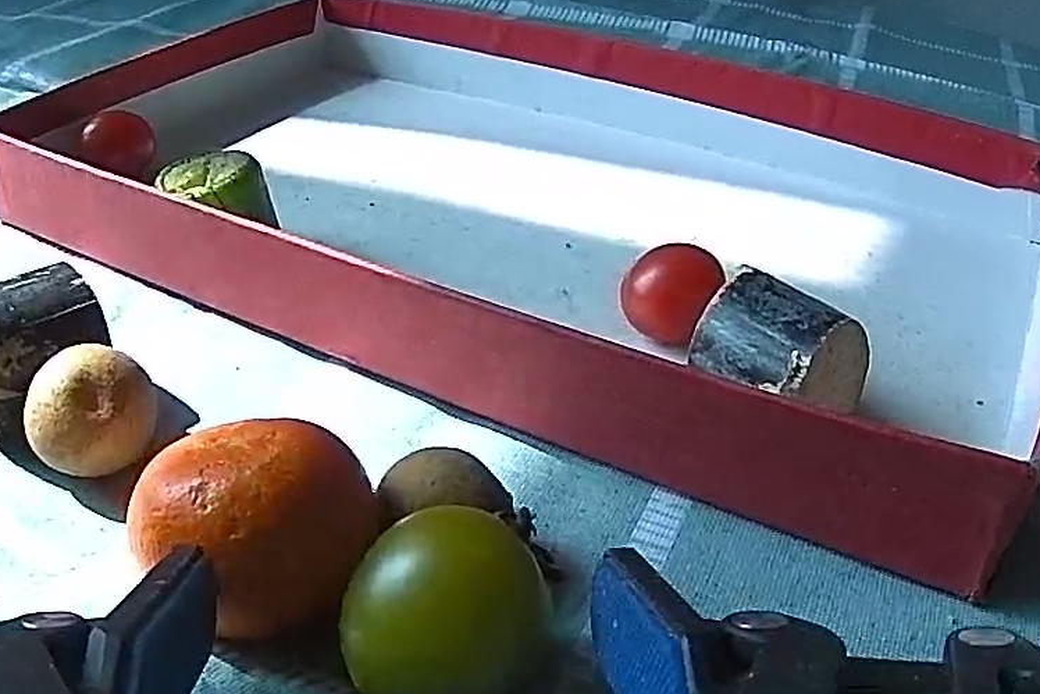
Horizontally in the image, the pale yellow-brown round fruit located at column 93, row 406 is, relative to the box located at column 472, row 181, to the left.
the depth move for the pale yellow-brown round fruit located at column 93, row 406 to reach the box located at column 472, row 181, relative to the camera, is farther
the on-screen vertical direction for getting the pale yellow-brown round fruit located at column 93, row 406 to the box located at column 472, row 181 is up
